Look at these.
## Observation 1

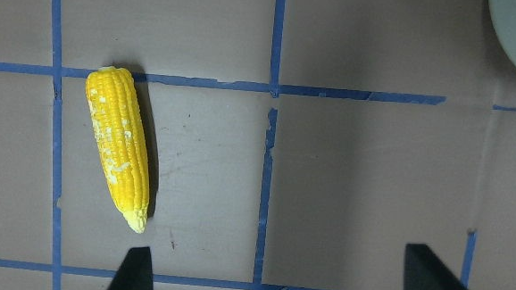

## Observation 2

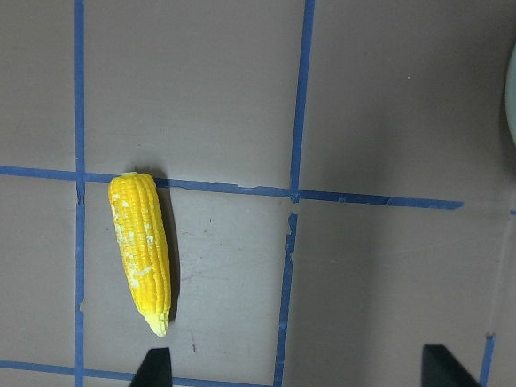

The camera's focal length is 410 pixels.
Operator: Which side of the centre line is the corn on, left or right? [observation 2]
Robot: left
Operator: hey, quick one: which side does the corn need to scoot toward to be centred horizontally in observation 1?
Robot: right
